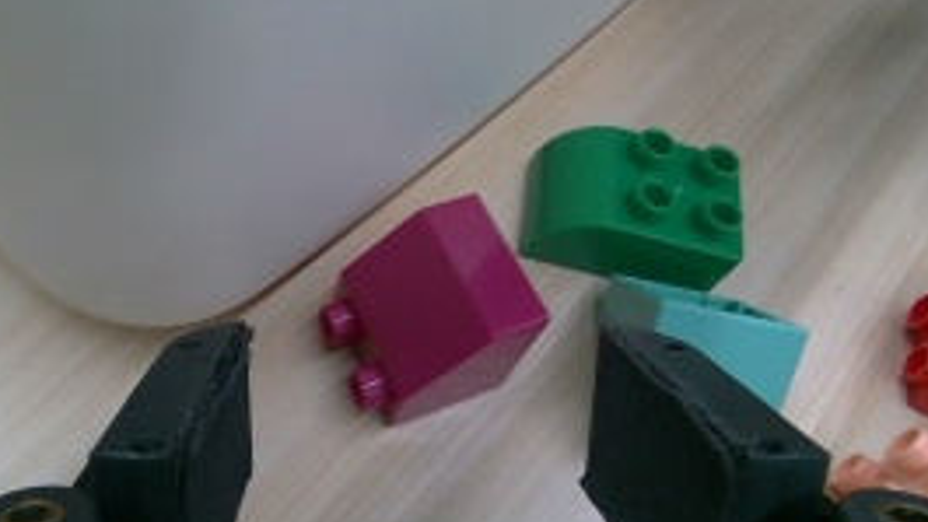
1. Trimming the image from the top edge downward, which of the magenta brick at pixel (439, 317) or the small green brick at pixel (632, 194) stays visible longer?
The magenta brick.
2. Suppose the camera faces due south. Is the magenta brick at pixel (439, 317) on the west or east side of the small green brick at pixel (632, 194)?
East.
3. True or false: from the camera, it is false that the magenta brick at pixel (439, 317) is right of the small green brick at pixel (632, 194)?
True.
